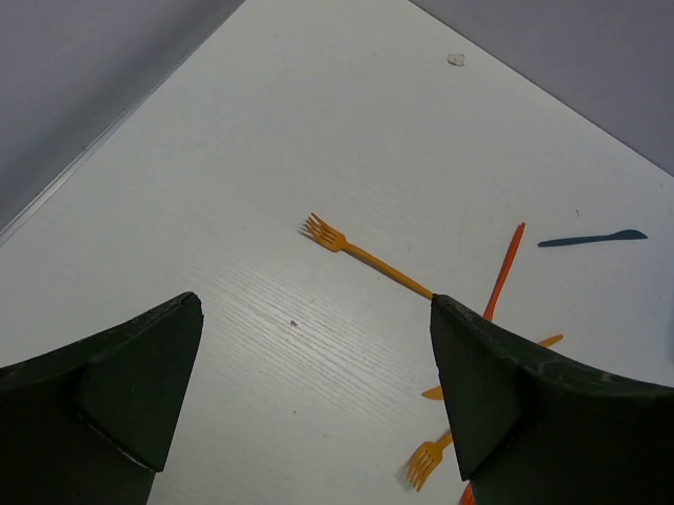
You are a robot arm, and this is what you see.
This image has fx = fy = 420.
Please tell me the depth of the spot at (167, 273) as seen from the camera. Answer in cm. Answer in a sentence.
The distance from the camera to the spot at (167, 273) is 37.9 cm.
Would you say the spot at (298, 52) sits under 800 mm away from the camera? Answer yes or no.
Yes
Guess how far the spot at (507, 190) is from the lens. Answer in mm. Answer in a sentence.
From where the picture was taken, the spot at (507, 190) is about 518 mm away.
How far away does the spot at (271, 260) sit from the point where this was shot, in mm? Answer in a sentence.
The distance between the lens and the spot at (271, 260) is 408 mm.
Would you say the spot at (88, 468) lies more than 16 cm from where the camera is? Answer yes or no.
No
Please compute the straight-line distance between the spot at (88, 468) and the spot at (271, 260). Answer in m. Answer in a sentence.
The vector from the spot at (88, 468) to the spot at (271, 260) has a length of 0.329 m.
